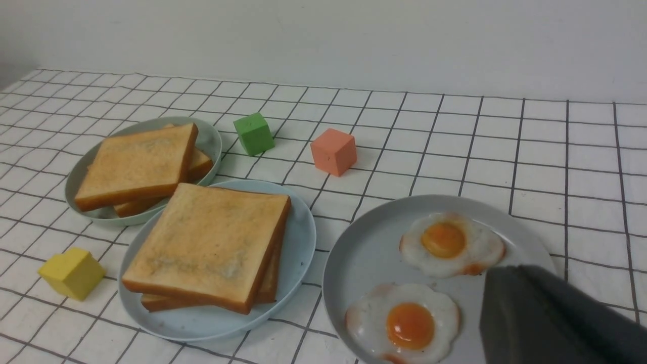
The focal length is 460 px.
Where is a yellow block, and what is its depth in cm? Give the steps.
Position in the image: (73, 272)
Edges: (55, 254), (91, 291)
Apparent size = √((91 - 55)² + (291 - 254)²) = 52 px
Actual size ≈ 4.9 cm
Depth = focal length × actual size / apparent size = 460 × 4.9 / 52 = 43.3 cm
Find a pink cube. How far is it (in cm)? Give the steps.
Position in the image: (333, 148)
Edges: (312, 141), (355, 161)
Apparent size = √((355 - 312)² + (161 - 141)²) = 47 px
Actual size ≈ 5.4 cm
Depth = focal length × actual size / apparent size = 460 × 5.4 / 47 = 52.9 cm
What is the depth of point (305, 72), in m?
0.659
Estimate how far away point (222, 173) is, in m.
0.553
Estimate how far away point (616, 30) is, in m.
0.475
